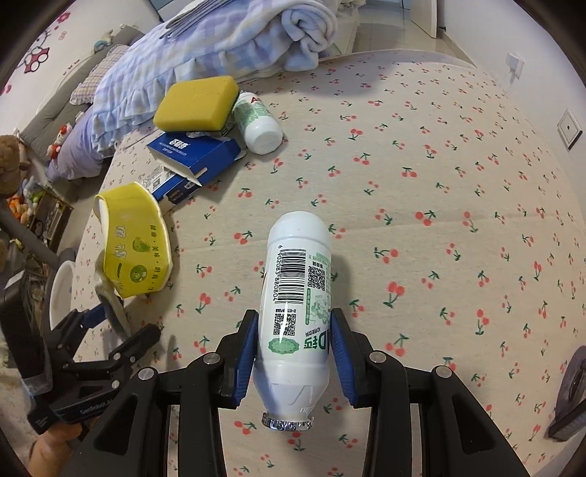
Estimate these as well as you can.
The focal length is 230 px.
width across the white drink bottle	3.5 centimeters.
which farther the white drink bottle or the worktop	The worktop.
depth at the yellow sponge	17.0 centimeters.
